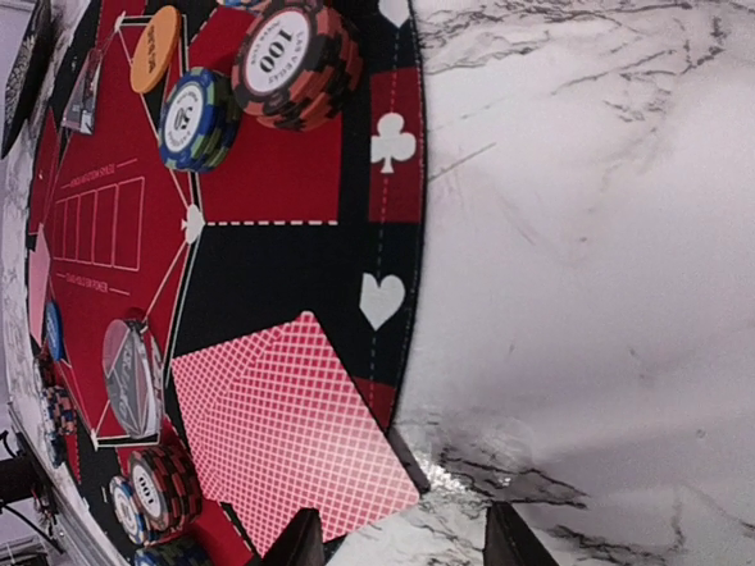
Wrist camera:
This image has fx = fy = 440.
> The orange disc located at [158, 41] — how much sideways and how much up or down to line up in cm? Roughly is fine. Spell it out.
left by twelve centimetres, up by thirteen centimetres
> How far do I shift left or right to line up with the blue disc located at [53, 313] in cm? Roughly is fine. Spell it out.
left by twenty-eight centimetres
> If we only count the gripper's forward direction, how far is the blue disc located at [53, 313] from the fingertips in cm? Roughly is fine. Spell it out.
nineteen centimetres
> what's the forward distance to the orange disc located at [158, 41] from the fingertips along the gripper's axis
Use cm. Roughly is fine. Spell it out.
fifteen centimetres
